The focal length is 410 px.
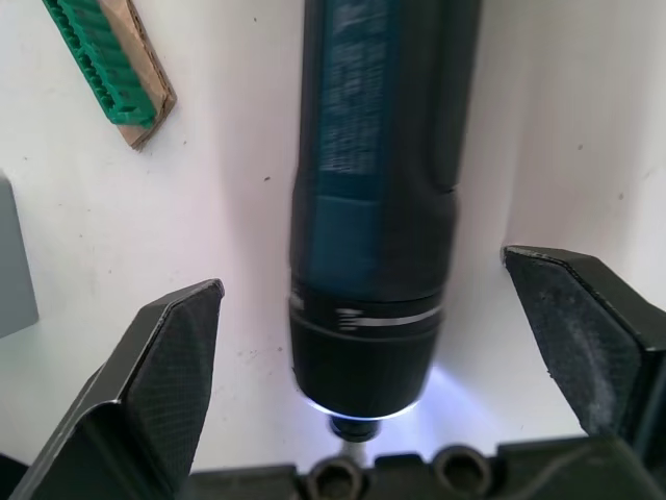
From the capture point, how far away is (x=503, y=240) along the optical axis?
0.342ft

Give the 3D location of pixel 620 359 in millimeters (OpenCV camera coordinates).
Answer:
(45, 17, 63)

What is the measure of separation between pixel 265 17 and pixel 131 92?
5.2cm

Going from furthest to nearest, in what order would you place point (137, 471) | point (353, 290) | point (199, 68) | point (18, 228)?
1. point (18, 228)
2. point (199, 68)
3. point (353, 290)
4. point (137, 471)

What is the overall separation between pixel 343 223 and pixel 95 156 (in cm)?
12.0

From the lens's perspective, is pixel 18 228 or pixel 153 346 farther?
pixel 18 228

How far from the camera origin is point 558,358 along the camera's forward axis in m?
0.082

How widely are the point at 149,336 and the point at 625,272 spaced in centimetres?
10.8

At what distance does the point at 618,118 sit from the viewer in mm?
91

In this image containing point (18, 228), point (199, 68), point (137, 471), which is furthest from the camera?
point (18, 228)

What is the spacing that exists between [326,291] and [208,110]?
7.7cm

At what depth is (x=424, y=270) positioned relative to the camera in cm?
8.9

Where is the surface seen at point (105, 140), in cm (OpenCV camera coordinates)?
(-8.6, -4.2, 14.9)

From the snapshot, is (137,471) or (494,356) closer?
(137,471)

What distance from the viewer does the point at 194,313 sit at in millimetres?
89

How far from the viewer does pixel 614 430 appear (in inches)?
2.55

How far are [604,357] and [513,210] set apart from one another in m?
0.045

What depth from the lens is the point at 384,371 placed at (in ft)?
0.307

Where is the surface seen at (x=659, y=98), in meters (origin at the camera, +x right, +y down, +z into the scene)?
(0.072, -0.034, 0.088)

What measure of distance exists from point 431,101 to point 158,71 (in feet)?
0.323

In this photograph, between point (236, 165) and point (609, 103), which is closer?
point (609, 103)

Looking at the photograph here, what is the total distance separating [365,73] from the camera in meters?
0.076

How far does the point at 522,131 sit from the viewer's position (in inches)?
3.86
